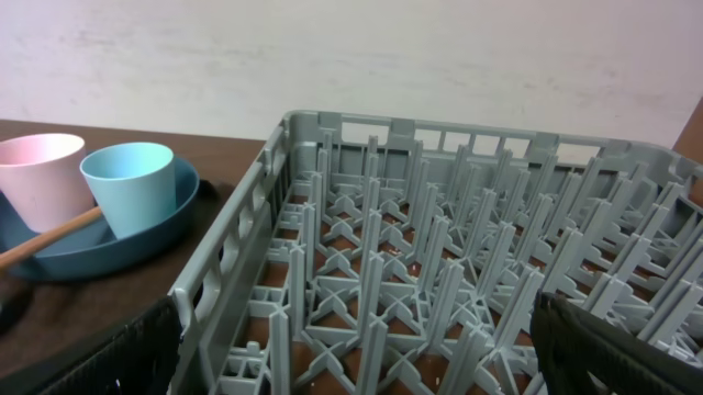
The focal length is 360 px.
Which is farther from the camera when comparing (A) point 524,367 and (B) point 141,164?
(B) point 141,164

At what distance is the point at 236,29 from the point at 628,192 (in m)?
0.55

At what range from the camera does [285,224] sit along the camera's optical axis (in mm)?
385

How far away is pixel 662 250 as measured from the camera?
382 mm

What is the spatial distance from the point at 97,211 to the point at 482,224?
0.37 meters

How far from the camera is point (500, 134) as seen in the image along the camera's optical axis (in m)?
0.42

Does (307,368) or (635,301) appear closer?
(307,368)

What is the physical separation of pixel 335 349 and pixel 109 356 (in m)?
0.20

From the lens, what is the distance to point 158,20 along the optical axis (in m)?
0.53

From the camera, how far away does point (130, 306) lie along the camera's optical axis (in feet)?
0.96

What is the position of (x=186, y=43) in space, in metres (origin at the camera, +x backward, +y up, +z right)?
(-0.541, 0.234, -0.248)

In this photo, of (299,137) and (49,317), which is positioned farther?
(299,137)

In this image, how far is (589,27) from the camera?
1.677ft

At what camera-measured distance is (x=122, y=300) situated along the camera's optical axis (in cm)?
29.6

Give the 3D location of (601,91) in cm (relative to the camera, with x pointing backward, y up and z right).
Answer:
(-55.3, 16.4, 39.7)

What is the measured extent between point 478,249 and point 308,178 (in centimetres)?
22.3

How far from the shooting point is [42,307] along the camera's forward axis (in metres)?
0.28

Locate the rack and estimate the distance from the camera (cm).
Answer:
(441, 252), 29.5 cm
